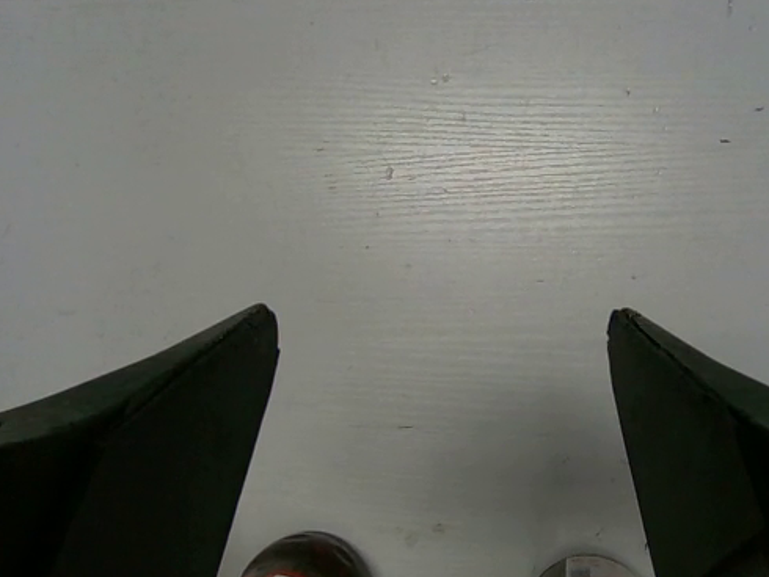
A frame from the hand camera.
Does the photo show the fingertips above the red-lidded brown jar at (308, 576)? Yes.
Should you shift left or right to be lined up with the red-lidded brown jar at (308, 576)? Left.
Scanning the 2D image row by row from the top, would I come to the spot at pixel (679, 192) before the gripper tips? Yes.
